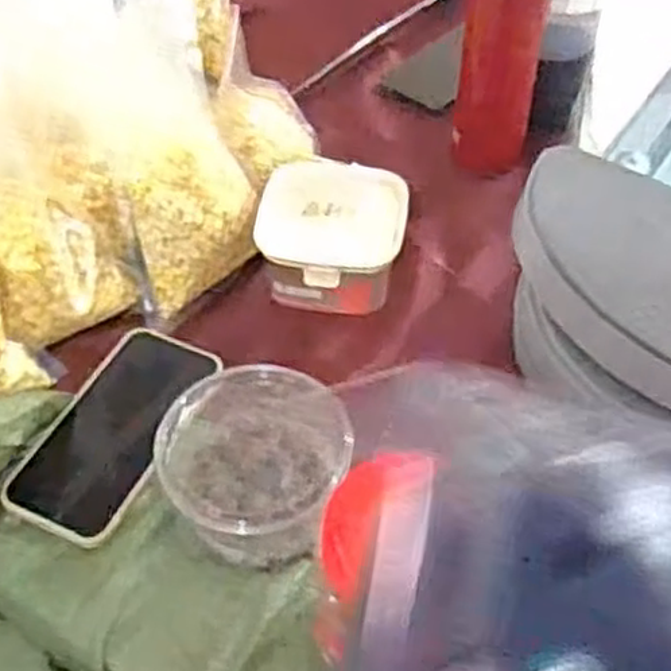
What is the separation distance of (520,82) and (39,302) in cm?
41.6

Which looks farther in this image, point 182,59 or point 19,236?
point 182,59

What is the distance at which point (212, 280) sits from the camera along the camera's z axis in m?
0.716

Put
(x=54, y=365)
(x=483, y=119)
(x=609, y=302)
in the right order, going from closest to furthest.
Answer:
(x=609, y=302), (x=54, y=365), (x=483, y=119)

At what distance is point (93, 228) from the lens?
2.229 ft

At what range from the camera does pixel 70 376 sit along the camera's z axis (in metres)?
0.681

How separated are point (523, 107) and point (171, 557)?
1.521 ft

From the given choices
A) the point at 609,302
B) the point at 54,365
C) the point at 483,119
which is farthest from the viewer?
the point at 483,119

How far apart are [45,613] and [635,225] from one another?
1.507 ft

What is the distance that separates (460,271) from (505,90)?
0.155m

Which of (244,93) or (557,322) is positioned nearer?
(557,322)

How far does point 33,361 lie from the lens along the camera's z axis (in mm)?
659

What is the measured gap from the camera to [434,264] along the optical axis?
746mm

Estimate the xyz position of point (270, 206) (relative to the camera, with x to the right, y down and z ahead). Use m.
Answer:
(-0.049, -0.097, 0.703)

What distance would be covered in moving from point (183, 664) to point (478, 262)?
1.265ft

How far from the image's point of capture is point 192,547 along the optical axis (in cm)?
57.2

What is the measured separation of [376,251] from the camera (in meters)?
0.684

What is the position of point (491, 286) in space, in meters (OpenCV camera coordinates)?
(0.124, -0.039, 0.741)

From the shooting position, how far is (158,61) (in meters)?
0.723

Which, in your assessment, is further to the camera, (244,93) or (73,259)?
(244,93)

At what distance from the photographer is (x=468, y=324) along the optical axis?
719 millimetres

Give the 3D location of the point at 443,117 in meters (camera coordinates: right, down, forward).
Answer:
(0.098, -0.197, 0.836)

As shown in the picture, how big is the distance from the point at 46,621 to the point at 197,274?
261mm
